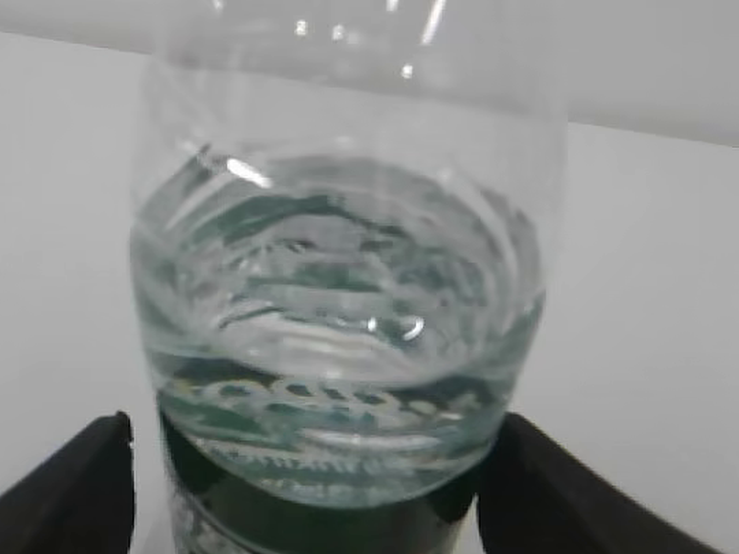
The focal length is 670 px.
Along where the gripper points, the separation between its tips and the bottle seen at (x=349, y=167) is 21.5 centimeters.
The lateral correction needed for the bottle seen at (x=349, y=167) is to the right.
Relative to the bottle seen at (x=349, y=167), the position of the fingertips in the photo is lower.
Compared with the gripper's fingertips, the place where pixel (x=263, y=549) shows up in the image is lower.
